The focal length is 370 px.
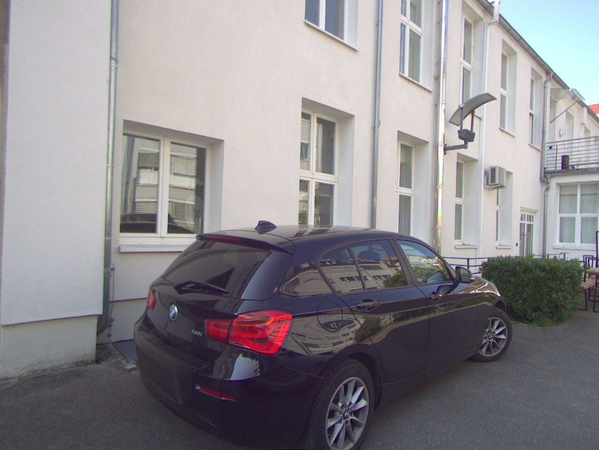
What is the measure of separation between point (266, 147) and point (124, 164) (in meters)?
4.30

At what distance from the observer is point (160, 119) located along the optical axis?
457 cm

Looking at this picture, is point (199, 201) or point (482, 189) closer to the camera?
point (199, 201)

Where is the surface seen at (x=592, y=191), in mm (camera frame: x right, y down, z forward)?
(11117, -1225, 14230)

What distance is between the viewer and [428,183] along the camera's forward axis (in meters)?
9.01

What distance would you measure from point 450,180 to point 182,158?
680 centimetres

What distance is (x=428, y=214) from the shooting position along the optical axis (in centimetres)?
901

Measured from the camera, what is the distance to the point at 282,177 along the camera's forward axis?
231 inches

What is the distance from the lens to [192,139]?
5.27 meters

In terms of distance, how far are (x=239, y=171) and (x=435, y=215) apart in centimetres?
541

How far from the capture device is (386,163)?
7774 millimetres

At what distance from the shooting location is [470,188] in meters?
10.9

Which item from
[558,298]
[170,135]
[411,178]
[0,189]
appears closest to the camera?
[0,189]

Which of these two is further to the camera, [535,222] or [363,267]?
[535,222]

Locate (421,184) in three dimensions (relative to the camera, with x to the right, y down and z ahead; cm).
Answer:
(294, -93, 895)

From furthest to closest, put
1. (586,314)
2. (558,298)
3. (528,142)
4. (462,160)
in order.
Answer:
1. (528,142)
2. (462,160)
3. (586,314)
4. (558,298)

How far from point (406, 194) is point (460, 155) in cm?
262

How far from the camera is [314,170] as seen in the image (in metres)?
8.07

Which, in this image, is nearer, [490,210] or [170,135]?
[170,135]

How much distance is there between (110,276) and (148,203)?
103 centimetres

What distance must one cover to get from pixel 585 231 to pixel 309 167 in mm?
13220

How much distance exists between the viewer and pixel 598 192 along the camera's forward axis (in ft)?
44.2

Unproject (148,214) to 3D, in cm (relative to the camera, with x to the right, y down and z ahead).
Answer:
(-200, -13, 482)
